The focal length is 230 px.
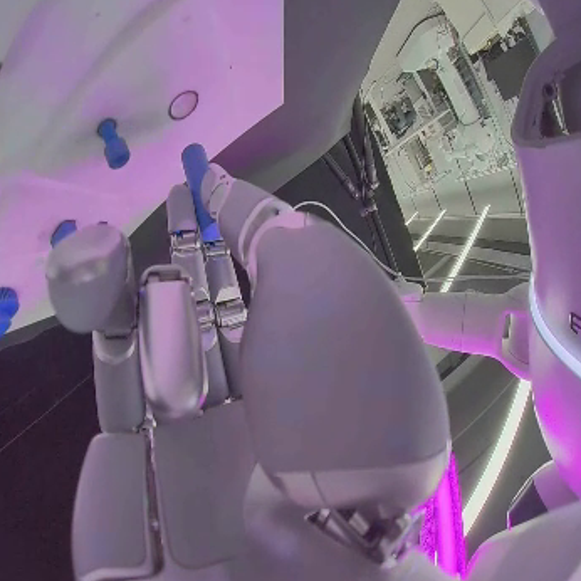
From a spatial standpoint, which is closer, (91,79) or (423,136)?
(91,79)

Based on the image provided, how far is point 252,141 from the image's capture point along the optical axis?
9.61 inches

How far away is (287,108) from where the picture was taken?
223mm

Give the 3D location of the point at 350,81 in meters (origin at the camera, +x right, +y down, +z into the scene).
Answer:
(0.089, -0.230, 0.254)

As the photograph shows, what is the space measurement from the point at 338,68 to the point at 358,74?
76mm

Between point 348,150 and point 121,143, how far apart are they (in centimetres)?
68.8

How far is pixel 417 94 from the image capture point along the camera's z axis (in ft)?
7.95

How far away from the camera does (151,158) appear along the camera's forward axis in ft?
0.45

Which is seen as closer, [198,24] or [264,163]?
[198,24]

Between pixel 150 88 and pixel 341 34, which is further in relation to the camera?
pixel 341 34

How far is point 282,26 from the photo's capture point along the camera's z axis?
4.24 inches

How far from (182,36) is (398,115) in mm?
3792

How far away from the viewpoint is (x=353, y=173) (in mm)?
655

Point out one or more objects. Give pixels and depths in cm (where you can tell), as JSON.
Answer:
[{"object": "board", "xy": [78, 14]}, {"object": "loose blue peg", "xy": [113, 141], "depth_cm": 8.1}]

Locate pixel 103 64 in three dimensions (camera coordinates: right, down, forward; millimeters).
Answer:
(-79, -76, 54)

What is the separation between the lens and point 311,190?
62.4 centimetres

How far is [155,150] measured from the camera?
0.432 feet

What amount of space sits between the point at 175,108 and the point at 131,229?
0.15 m
